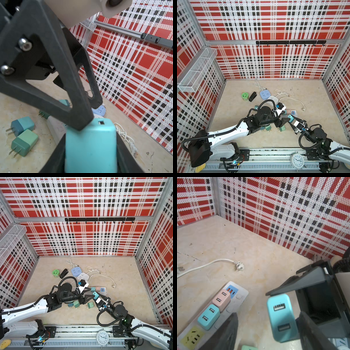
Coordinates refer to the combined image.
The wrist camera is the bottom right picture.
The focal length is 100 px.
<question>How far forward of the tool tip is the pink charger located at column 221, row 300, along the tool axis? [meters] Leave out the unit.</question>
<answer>0.118</answer>
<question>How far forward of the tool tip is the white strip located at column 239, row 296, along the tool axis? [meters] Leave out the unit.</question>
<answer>0.166</answer>
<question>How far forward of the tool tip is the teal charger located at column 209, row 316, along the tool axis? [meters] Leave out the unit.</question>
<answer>0.082</answer>
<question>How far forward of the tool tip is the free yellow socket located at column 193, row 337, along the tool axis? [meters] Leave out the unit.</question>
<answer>0.066</answer>
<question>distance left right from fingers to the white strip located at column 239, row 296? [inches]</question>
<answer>left: 3.5</answer>
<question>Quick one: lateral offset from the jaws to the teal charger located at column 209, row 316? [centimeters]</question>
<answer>left: 13.0</answer>
